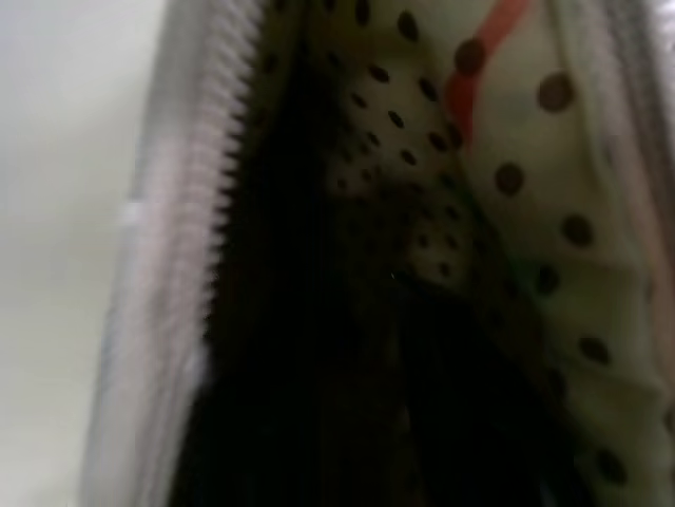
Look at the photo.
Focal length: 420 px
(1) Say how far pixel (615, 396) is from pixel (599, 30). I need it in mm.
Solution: 47 mm
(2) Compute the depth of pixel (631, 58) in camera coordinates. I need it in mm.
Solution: 48 mm
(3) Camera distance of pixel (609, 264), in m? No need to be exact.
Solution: 0.05 m
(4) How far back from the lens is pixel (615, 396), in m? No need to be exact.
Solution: 0.06 m
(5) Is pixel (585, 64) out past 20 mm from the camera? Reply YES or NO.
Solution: YES
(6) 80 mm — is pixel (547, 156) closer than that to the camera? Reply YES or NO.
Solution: YES
